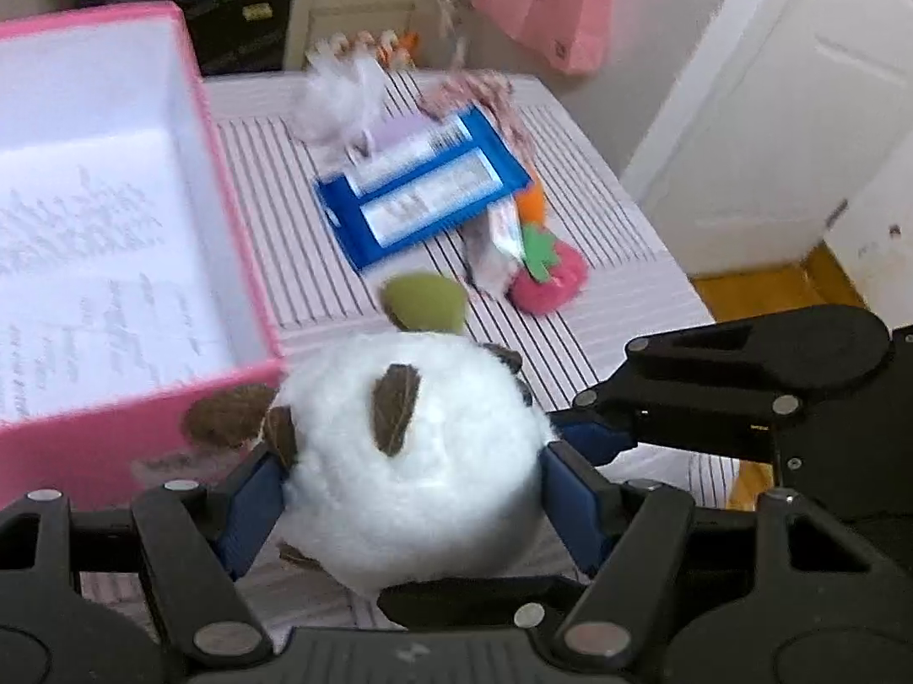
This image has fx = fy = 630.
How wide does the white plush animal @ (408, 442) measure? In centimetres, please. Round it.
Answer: 6 centimetres
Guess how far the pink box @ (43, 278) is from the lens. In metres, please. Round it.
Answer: 0.34 metres
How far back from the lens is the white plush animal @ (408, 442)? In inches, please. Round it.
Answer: 5 inches
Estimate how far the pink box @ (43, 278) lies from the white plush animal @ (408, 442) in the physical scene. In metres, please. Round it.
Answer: 0.30 metres
